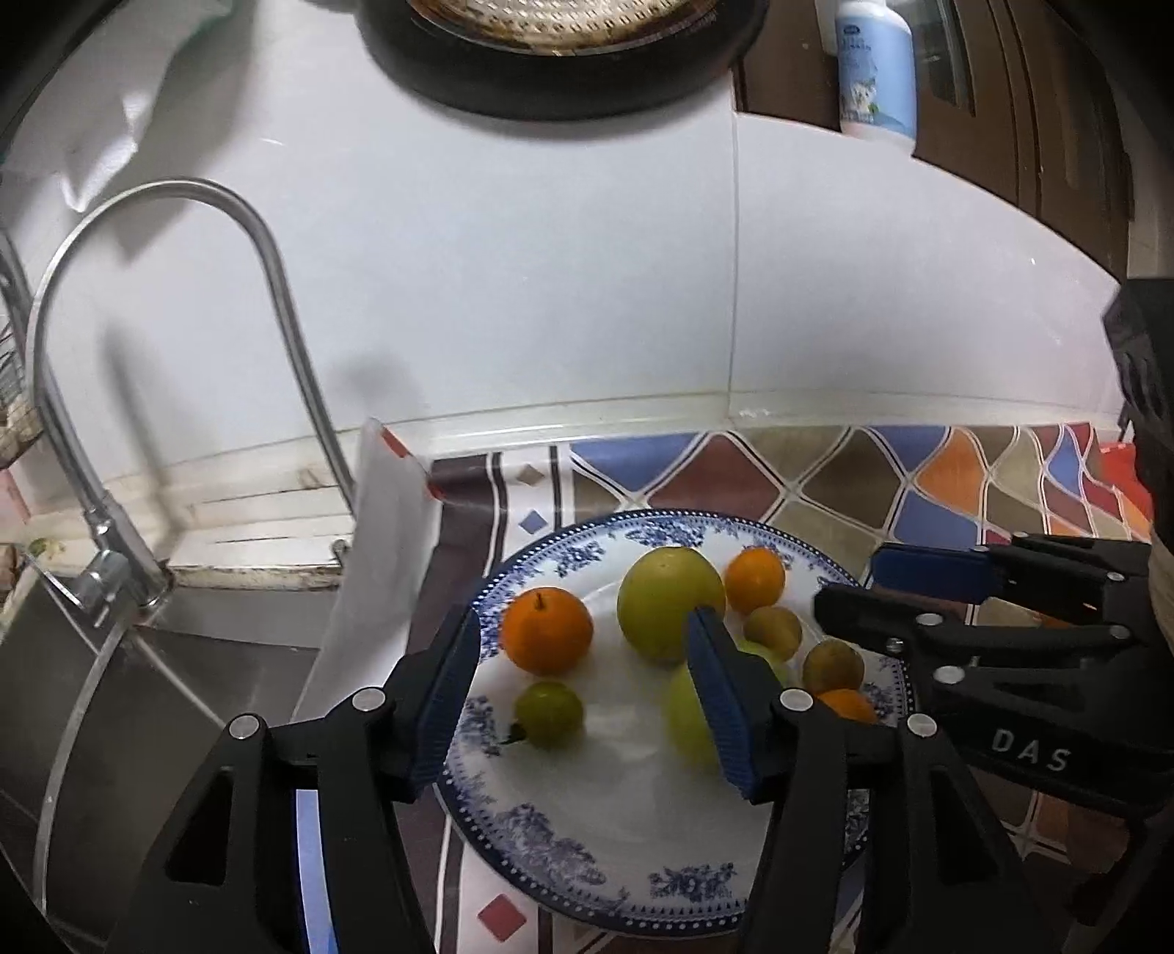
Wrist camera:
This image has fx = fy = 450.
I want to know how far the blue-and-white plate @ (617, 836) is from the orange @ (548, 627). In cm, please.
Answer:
approx. 9.0cm
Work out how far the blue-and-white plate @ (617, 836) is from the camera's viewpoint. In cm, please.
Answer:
approx. 13.1cm
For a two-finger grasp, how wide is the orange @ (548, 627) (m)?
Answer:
approx. 0.038m
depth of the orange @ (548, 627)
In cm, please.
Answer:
approx. 18.2cm
